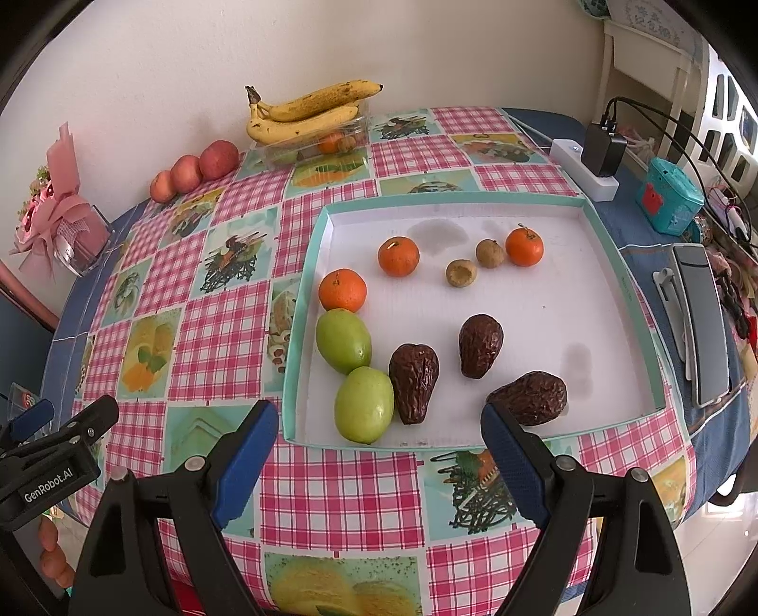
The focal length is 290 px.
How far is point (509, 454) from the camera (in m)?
0.081
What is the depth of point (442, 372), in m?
0.214
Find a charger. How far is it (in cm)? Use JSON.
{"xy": [598, 148], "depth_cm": 23.2}
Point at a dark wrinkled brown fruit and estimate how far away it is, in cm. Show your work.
Location: (414, 364)
Opposite edges: (413, 344), (413, 423)
Size in pixels = 423 - 344 = 79 px
Actual size ≈ 5.4 cm
Distance = focal length · actual size / size in pixels = 290 · 5.4 / 79 = 19.8 cm
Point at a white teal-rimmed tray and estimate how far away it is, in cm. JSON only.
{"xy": [569, 315], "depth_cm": 21.5}
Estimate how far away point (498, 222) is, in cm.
27.5
